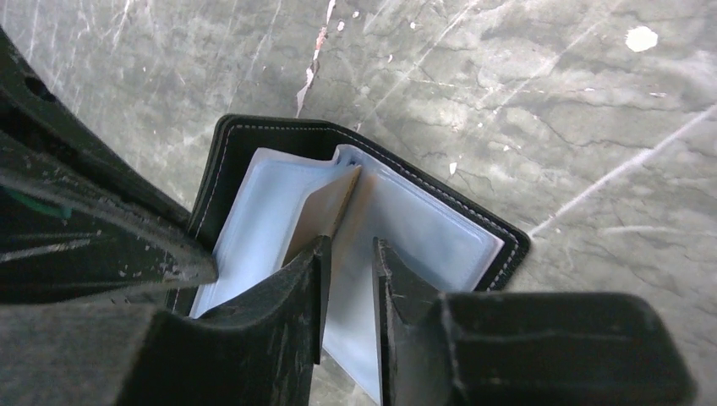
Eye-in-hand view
the spot at <347, 66> camera depth:
16.4 centimeters
direct distance the spot at <335, 44>–the spot at <545, 225>:
11.7 centimeters
camera range to the spot at <82, 281>:
12.3 centimeters
